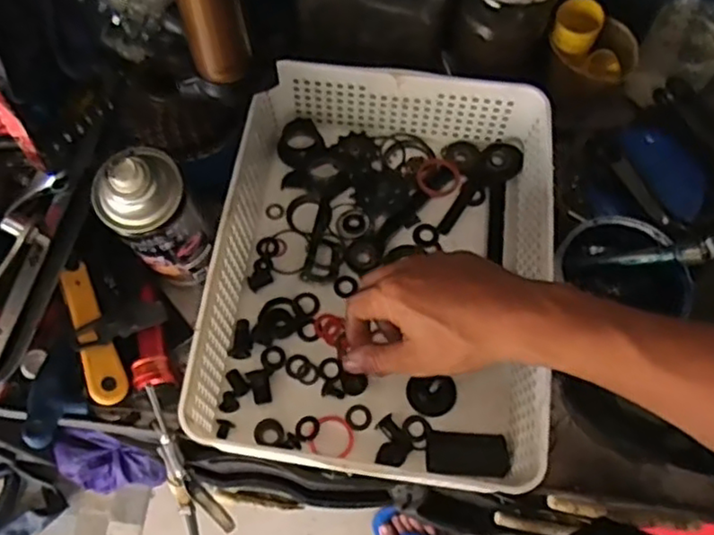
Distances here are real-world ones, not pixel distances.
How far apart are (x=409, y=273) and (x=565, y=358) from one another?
0.362 ft

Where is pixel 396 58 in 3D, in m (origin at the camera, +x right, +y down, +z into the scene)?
(0.034, -0.183, 0.573)

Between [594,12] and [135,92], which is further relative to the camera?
[594,12]

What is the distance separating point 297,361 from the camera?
1.740 feet

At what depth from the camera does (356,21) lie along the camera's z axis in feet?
1.801

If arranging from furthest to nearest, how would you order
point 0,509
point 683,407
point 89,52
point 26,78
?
point 0,509 → point 89,52 → point 26,78 → point 683,407

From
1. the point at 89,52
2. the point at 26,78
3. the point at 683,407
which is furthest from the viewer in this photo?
the point at 89,52

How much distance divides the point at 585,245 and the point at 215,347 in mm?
315

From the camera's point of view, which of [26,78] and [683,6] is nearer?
[26,78]

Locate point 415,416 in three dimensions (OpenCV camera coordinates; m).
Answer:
(0.045, 0.116, 0.514)

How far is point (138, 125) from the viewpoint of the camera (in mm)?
514

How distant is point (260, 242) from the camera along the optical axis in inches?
22.55

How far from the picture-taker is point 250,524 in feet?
4.237

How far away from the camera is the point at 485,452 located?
1.609 ft

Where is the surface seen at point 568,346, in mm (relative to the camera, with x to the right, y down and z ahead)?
(124, 47, 392)

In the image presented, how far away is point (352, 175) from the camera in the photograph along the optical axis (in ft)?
1.959

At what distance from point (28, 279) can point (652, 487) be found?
51.8 centimetres

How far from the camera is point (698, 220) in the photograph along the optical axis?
604 mm

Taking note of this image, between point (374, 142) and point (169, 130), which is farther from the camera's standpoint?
point (374, 142)

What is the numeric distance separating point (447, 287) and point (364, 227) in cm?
17.4

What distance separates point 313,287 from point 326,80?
0.595ft

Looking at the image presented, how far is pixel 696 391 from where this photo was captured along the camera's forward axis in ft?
1.212

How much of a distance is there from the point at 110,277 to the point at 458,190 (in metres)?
0.323
